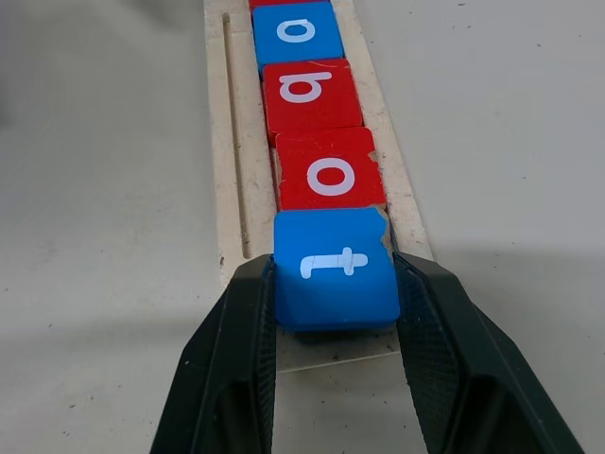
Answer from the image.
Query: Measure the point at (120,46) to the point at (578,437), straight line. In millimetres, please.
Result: 202 millimetres.
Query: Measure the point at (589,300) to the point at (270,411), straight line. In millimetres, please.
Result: 99 millimetres.
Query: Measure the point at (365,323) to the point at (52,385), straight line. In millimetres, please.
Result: 88 millimetres.
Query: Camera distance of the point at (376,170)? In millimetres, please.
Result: 113 millimetres.
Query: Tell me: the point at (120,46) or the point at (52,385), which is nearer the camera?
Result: The point at (52,385).
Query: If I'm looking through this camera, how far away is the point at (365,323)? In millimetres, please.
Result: 86 millimetres.
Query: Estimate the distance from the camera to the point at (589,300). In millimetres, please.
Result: 109 millimetres.
